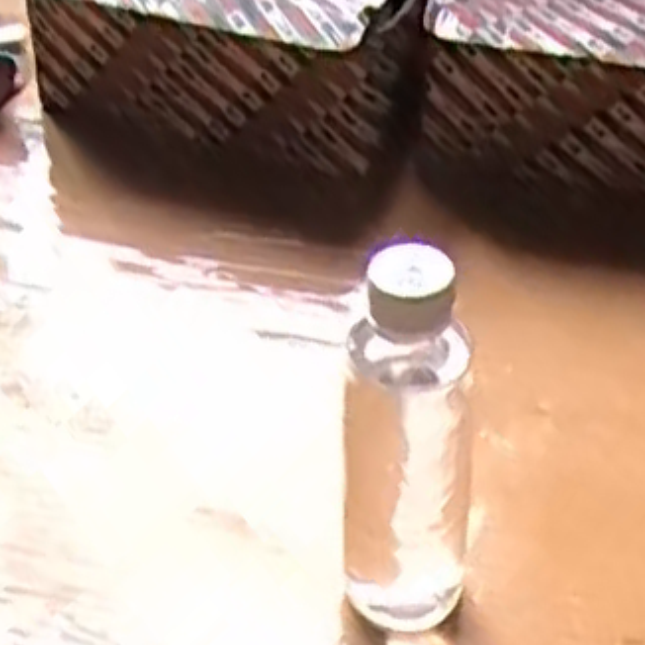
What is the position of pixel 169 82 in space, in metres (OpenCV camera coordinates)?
(-0.093, -0.146, 0.783)

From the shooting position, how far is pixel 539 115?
0.779m

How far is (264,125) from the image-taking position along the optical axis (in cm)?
78.7

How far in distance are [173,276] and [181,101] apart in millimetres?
132

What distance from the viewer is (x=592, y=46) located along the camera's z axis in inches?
28.80

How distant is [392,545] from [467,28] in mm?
337

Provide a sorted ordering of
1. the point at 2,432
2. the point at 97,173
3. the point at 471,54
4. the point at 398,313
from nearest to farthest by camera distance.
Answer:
1. the point at 398,313
2. the point at 2,432
3. the point at 471,54
4. the point at 97,173

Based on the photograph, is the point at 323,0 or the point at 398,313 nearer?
the point at 398,313

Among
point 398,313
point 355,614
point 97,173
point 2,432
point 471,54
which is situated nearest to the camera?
point 398,313

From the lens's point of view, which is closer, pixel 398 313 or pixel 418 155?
pixel 398 313

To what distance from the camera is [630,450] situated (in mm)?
658

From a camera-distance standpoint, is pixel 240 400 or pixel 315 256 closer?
pixel 240 400

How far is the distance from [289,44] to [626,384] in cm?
26.7

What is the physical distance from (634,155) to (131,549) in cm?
37.4

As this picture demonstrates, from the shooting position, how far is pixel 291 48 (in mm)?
758

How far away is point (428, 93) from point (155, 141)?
0.560ft

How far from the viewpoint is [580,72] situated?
742 millimetres

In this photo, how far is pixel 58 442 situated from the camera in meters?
0.683

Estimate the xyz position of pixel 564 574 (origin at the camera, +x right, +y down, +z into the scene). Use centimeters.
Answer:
(11.2, 11.7, 59.8)

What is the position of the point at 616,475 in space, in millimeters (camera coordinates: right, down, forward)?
(145, 76, 646)

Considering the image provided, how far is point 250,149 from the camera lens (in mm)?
798

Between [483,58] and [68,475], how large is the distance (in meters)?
0.335

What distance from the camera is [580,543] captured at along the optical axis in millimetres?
613
